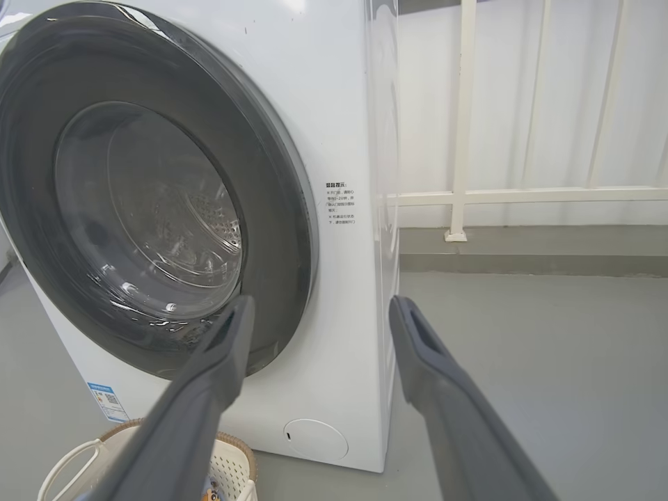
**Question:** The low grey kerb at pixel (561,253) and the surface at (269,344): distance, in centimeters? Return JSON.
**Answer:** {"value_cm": 96.2}

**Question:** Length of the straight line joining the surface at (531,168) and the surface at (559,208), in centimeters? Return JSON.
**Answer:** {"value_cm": 20.0}

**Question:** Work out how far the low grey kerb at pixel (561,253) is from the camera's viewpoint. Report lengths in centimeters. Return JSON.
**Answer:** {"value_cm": 101.8}

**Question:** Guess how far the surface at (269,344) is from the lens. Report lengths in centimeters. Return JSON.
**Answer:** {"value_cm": 40.1}

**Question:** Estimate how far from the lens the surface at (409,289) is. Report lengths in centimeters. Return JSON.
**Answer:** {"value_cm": 103.6}

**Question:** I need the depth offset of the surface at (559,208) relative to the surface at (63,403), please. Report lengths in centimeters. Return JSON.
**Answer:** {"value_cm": 40.0}

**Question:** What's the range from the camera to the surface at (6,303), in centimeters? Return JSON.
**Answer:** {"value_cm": 120.2}

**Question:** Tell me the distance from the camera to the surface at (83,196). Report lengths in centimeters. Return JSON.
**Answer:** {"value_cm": 44.2}

